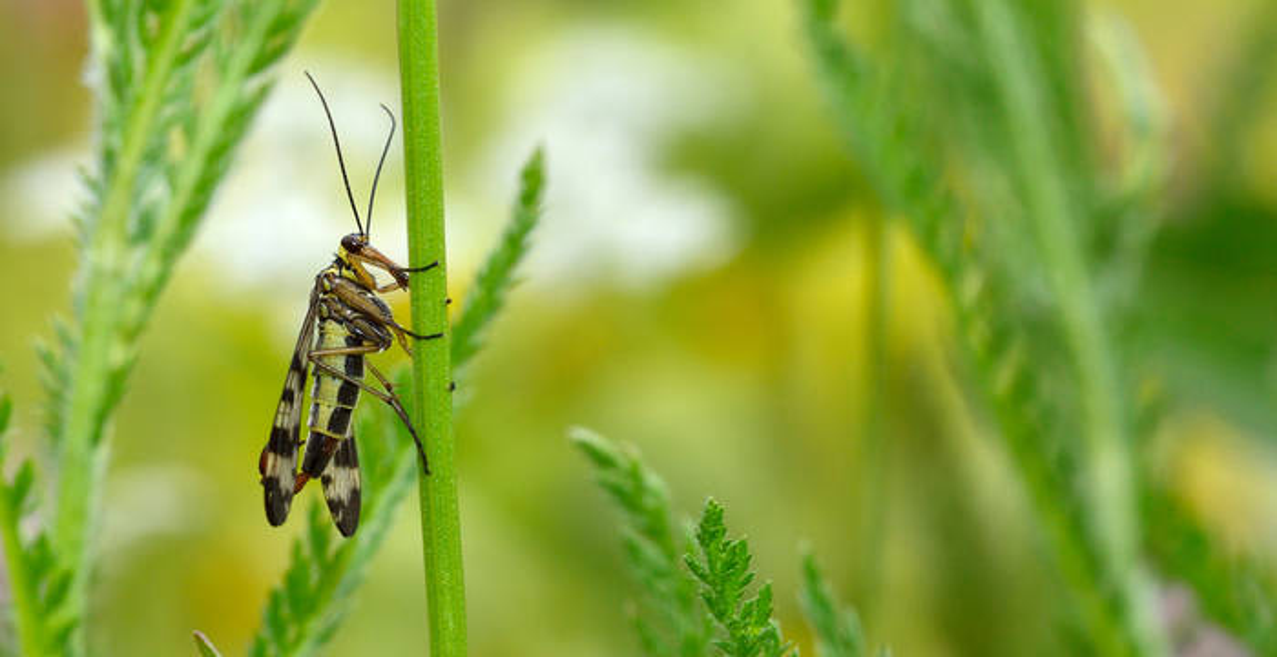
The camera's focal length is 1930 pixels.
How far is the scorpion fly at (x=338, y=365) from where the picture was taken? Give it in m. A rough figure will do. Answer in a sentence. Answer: The depth is 0.11 meters.
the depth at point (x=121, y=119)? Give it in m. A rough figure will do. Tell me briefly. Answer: About 0.09 meters.
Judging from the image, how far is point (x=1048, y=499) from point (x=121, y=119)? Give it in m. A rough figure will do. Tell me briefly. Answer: About 0.06 meters.
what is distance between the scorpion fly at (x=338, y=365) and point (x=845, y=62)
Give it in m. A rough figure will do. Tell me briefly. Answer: Around 0.03 meters.
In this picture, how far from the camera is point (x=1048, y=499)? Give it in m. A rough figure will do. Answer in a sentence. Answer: It's about 0.11 meters away.
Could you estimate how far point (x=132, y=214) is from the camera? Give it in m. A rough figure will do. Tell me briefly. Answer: Somewhere near 0.09 meters.
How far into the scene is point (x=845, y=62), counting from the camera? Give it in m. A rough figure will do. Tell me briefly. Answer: Estimated at 0.11 meters.
